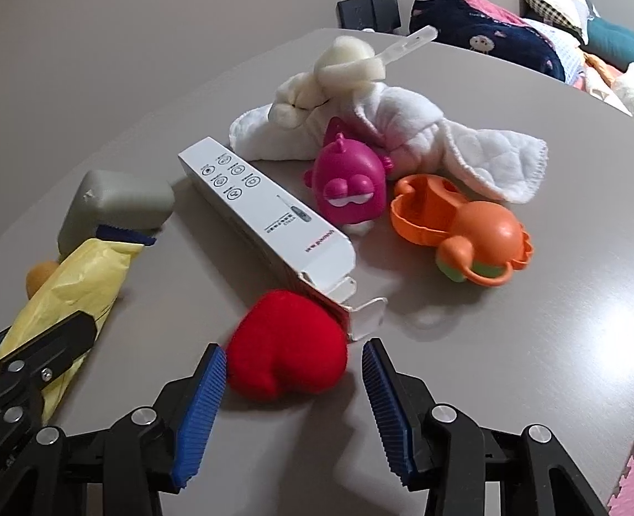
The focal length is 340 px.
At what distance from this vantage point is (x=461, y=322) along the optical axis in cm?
13.6

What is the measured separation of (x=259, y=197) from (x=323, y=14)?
0.457 m

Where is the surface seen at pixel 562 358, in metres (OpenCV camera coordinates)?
(0.109, 0.043, 0.115)

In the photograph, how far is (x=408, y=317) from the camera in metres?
0.142

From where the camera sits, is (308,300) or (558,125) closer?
(308,300)

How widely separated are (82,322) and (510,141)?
0.231 m

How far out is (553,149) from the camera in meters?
0.198

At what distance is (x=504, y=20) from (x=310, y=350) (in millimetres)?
692

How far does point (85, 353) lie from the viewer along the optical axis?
11.8 cm

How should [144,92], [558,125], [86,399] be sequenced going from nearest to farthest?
[86,399], [558,125], [144,92]

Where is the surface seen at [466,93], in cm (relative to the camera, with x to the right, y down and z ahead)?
(13.6, -14.7, 25.7)

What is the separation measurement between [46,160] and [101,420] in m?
0.301

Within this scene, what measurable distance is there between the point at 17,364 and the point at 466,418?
142mm

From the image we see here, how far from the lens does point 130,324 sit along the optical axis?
0.160 m

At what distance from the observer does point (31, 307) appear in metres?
0.102

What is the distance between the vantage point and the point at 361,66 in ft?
0.510

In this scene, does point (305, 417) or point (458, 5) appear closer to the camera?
point (305, 417)

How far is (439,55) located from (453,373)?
0.355 meters

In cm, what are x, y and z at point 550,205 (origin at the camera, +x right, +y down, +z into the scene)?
(14.1, -3.2, 16.7)

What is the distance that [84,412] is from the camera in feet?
0.423

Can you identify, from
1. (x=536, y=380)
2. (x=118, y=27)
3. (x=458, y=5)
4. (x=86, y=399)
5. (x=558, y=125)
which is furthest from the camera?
(x=458, y=5)

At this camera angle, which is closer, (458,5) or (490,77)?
(490,77)

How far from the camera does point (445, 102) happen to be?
0.819 ft
